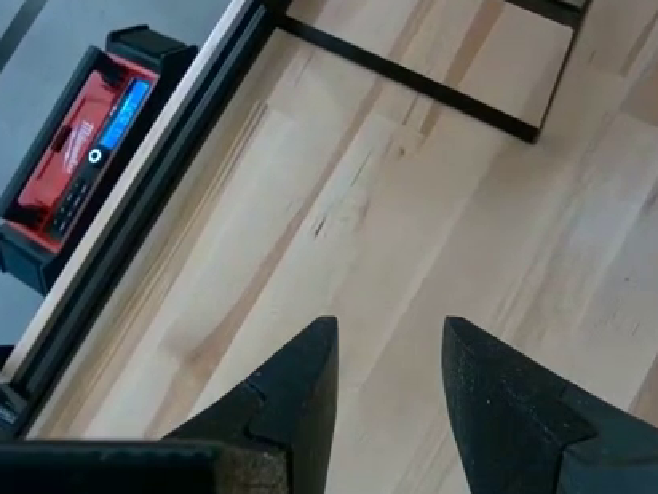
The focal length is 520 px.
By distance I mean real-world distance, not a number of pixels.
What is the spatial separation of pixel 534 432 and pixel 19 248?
1.020m

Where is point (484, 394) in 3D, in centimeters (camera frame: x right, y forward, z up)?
(2.4, 8.0, -2.3)

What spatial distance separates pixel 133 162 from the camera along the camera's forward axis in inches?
15.32

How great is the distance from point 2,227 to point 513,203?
91.6 cm

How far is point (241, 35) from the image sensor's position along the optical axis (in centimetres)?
36.8

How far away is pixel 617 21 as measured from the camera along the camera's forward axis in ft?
1.060

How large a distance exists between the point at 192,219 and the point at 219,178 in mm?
35

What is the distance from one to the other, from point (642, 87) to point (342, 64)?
0.635ft

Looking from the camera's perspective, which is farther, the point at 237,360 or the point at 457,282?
the point at 237,360

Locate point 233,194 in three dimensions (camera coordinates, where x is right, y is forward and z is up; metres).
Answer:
(-0.065, 0.361, 0.036)

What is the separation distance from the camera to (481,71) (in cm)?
33.8

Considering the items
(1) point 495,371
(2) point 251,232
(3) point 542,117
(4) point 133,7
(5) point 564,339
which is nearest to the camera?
(1) point 495,371

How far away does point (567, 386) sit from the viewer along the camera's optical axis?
0.235 feet

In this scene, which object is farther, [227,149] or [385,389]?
[227,149]

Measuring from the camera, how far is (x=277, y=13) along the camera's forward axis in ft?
1.212

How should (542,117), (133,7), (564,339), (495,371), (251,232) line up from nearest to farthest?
(495,371) → (564,339) → (542,117) → (251,232) → (133,7)

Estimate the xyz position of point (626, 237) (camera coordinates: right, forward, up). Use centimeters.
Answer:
(17.6, 29.7, 0.6)

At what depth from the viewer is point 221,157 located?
0.369 meters

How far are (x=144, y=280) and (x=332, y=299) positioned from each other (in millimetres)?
135

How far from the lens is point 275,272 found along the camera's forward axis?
1.127 feet

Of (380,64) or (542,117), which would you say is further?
(380,64)

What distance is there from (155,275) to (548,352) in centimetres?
26.0

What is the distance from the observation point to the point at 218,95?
0.365 m
